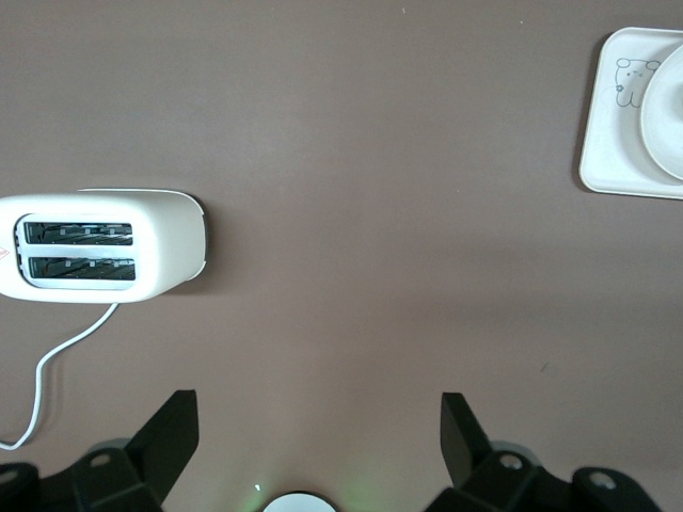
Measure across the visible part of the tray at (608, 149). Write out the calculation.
Real span ≈ 22.5 cm
Opposite edges: (631, 28), (631, 194)
Apparent span = 194 - 28 = 166 px
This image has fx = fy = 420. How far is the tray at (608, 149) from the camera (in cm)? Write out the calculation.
Depth = focal length · real span / apparent span = 420 · 22.5 / 166 = 56.9 cm
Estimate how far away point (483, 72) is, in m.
0.577
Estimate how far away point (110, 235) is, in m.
0.496
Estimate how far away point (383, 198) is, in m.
0.612
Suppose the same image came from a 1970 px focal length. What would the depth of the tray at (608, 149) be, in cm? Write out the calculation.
Depth = focal length · real span / apparent span = 1970 · 22.5 / 166 = 267.0 cm
